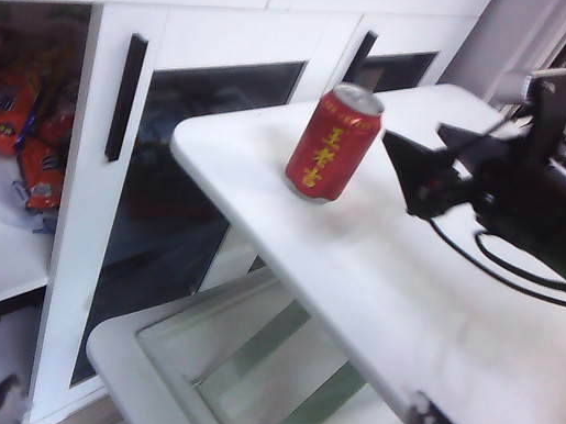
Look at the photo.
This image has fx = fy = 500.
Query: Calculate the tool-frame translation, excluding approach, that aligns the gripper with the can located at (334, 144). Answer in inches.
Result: 2.9in to the right / 4.0in down
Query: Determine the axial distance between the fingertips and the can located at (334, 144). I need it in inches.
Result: About 14.6in
